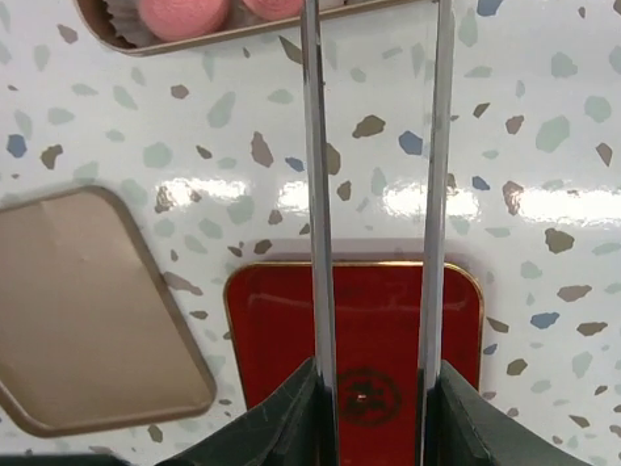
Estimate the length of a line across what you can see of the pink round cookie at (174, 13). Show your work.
Actual span ≈ 4.2 cm
Edge pixels: (139, 13), (227, 13)
Span in the image = 227 - 139 = 88 px
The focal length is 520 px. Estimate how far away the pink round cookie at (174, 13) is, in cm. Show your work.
Distance from the camera = focal length × actual span / span in the image = 520 × 4.2 / 88 = 24.8 cm
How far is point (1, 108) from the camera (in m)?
0.307
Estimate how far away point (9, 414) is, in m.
0.420
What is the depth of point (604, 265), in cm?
32.2
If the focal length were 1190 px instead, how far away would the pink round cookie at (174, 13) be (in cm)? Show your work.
Distance from the camera = focal length × actual span / span in the image = 1190 × 4.2 / 88 = 56.8 cm
